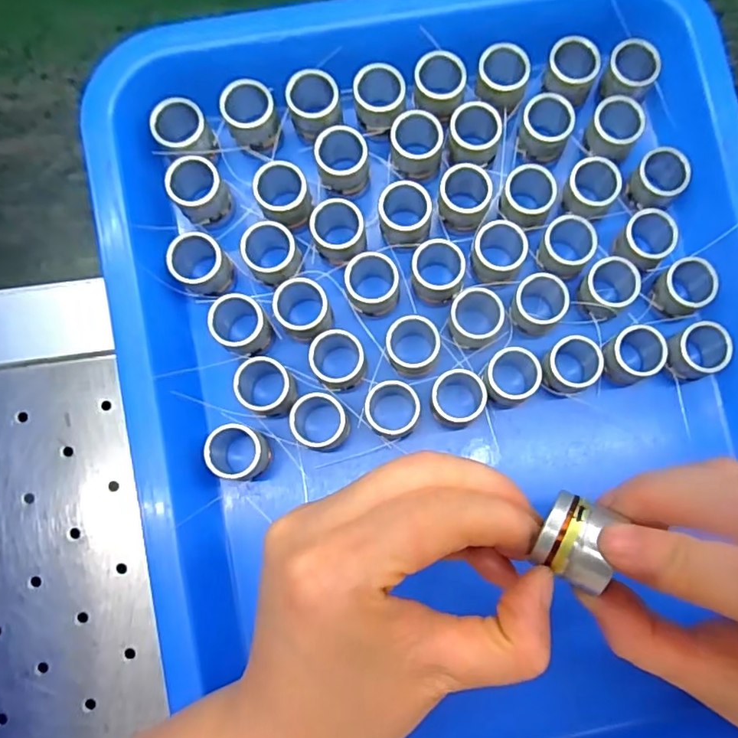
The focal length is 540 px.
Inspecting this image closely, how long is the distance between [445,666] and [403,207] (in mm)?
220

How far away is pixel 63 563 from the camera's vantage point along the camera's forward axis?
0.861ft

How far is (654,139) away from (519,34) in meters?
0.09

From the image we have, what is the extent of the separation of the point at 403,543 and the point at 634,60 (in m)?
0.28

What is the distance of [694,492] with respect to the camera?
0.444ft

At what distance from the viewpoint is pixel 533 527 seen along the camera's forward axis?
14.8 centimetres

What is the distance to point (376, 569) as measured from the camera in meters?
0.13

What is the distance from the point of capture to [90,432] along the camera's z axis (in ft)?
0.91

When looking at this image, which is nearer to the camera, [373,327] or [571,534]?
[571,534]

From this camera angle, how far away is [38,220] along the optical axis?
1.024 feet

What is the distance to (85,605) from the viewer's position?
0.26 metres

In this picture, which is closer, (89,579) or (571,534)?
(571,534)

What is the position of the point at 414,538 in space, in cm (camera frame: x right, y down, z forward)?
(1.2, 4.5, 13.5)

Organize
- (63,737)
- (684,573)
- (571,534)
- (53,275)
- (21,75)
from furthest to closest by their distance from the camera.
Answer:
(21,75)
(53,275)
(63,737)
(571,534)
(684,573)

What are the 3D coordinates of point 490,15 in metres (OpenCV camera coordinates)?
(0.062, -0.168, 0.290)

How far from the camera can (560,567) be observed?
5.70 inches

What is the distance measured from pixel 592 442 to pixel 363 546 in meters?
0.17

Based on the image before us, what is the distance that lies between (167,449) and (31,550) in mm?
92

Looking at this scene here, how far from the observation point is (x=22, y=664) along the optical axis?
25.3 cm

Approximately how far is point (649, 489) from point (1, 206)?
1.099 ft

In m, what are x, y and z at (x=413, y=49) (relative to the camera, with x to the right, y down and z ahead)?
(0.024, -0.150, 0.288)

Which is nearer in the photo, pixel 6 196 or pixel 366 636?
pixel 366 636

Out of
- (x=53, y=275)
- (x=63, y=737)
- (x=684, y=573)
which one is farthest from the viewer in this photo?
(x=53, y=275)
